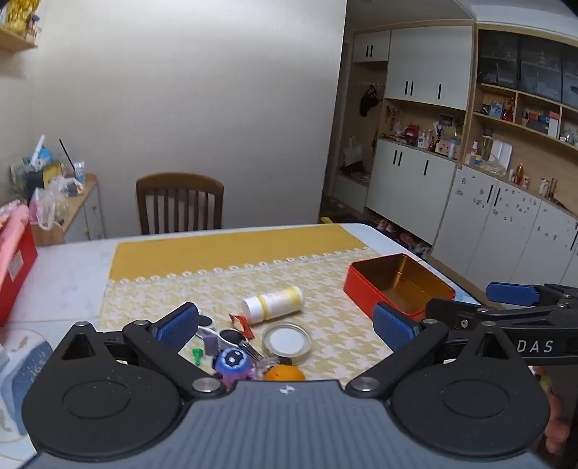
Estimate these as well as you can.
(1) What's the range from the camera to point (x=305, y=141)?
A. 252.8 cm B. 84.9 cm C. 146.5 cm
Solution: C.
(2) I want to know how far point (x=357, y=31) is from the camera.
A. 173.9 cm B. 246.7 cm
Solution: B.
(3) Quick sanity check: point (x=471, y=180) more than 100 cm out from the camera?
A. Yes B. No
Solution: A.
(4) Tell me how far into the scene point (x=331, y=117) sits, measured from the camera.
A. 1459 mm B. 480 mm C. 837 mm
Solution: A.
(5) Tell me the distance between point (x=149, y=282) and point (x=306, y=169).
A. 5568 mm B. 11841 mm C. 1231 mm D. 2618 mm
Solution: C.
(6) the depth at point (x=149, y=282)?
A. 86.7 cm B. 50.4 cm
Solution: B.
